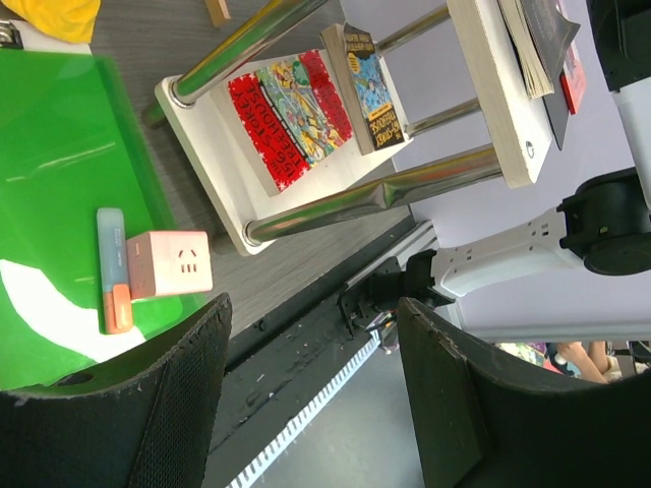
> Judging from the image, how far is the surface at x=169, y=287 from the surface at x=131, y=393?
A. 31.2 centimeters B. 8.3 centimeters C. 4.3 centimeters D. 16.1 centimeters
A.
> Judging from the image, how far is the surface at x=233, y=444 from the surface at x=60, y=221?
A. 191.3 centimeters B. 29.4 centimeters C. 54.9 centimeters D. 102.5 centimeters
B.
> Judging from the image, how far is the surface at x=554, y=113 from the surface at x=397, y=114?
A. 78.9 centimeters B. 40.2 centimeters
B.
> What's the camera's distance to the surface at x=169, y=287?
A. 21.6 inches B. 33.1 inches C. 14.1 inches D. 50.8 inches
C.
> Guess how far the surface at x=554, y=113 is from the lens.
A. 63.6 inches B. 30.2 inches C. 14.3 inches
C.
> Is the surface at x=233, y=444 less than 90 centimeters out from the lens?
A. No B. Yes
B.
